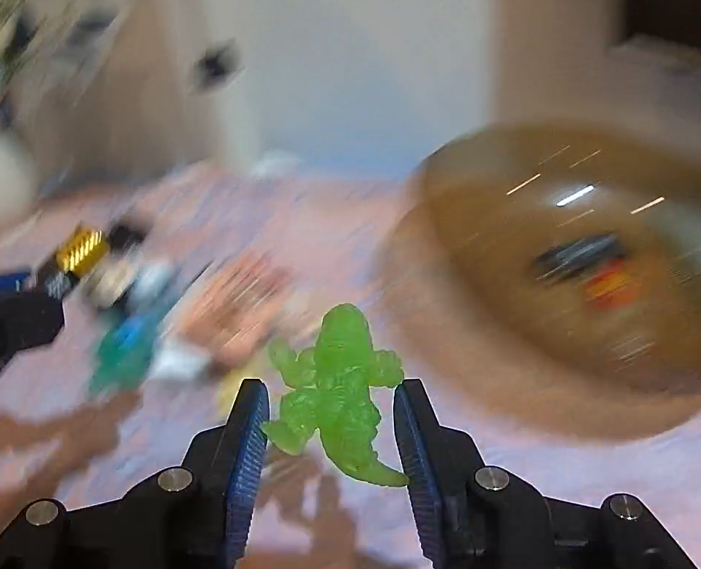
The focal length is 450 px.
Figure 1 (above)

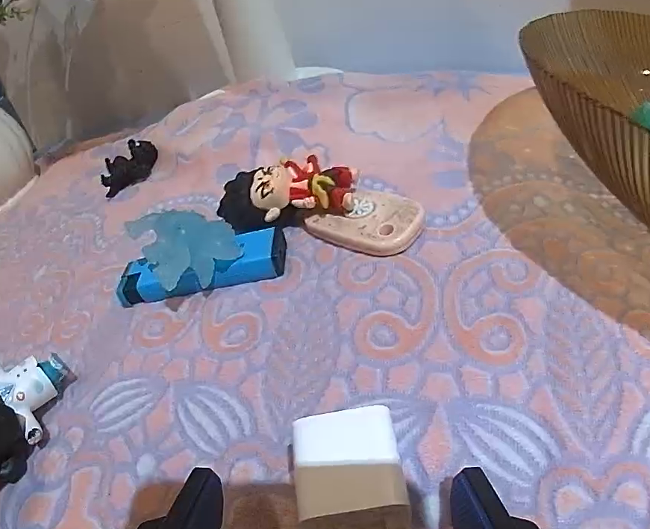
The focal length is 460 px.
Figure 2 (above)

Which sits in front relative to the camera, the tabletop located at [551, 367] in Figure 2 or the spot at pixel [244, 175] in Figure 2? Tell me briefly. The tabletop located at [551, 367] in Figure 2 is nearer.
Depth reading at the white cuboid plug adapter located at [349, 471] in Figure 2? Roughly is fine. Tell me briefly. Close to 10 cm.
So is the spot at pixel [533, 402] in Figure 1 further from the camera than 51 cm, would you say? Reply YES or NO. NO
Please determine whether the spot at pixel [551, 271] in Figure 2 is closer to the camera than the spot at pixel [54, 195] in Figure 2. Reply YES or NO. YES
